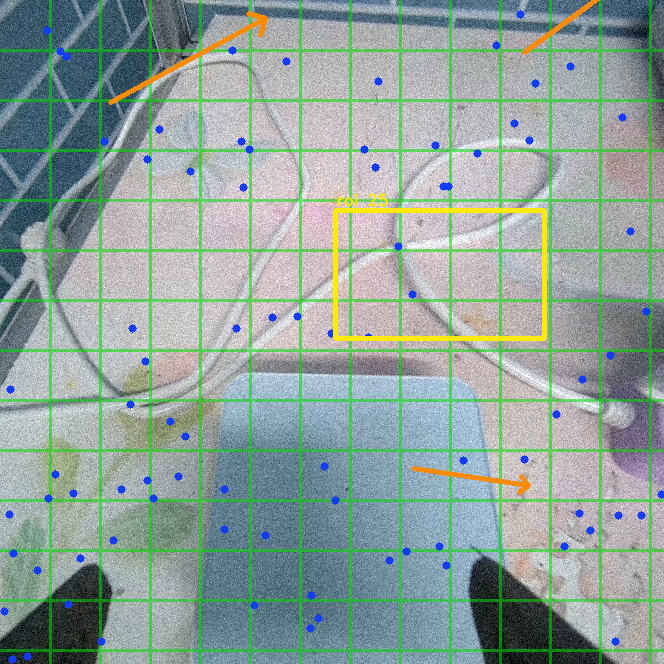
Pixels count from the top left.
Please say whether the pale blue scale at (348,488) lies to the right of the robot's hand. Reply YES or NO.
YES.

